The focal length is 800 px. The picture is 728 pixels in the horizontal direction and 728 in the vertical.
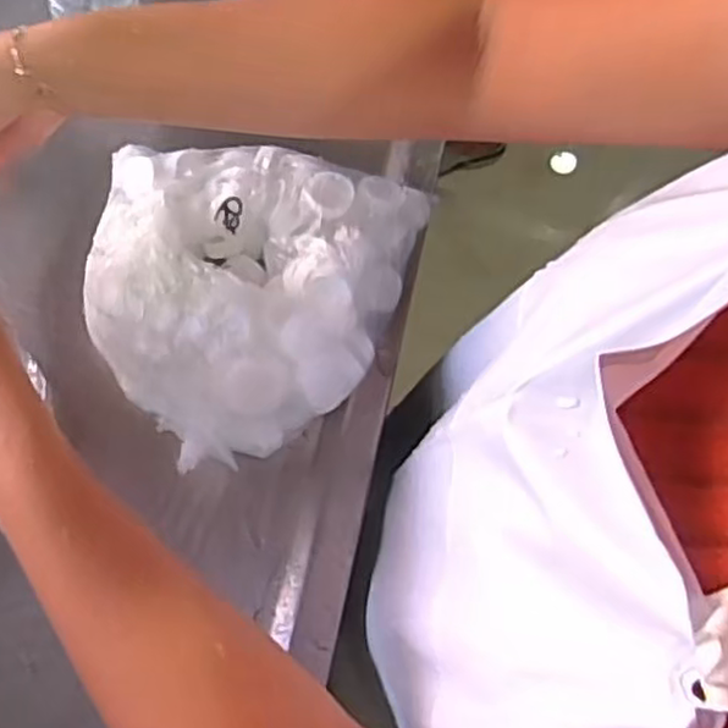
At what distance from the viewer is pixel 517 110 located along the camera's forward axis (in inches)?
15.24

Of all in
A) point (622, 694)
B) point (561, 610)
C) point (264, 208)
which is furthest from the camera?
point (264, 208)

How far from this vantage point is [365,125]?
414 mm

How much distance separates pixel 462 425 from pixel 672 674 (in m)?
0.144

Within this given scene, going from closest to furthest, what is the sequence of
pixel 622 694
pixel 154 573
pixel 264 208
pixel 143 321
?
pixel 622 694, pixel 154 573, pixel 143 321, pixel 264 208

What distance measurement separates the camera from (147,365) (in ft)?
1.475

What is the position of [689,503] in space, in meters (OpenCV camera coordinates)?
(0.096, 0.041, 0.266)

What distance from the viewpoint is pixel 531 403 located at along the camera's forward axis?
307mm

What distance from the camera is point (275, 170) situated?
0.518 metres

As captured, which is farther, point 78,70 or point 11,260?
point 11,260

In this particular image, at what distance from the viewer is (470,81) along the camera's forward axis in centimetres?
39.4

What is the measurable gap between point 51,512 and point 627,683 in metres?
0.217

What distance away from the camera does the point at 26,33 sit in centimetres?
35.1

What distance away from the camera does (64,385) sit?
508 mm

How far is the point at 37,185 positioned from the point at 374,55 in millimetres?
288

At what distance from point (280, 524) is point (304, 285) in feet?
0.502

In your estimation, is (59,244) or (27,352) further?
(59,244)

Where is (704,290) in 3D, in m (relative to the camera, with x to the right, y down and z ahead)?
(0.106, -0.025, 0.275)

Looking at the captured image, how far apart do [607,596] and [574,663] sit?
0.024 metres

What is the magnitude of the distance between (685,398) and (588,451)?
3.5 cm

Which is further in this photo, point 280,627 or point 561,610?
point 280,627

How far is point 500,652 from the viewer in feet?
1.000

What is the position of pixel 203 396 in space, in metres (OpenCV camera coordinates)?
(-0.093, 0.017, 0.450)
